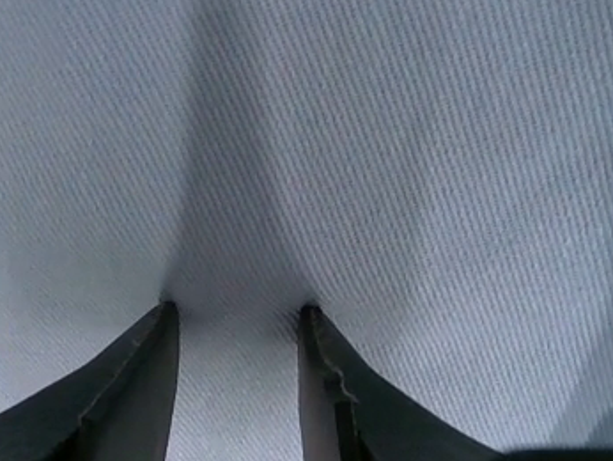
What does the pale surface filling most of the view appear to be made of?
Woven fabric

Calculate the distance from the spot at [442, 61] to the surface at [73, 231]. Give it in m. No need to be exact. Number only.
0.08

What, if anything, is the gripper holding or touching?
The tips of the gripper's fingers appear to be touching the pale, ribbed cloth.

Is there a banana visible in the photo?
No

I'd like the distance from the camera to the surface at [302, 4]. Give it in m. No need to be exact. Number only.
0.12

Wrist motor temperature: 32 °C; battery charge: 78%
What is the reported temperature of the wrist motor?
32 °C

Report the depth value at the spot at [442, 61]. Give it in m. No need to be exact. Number only.
0.12

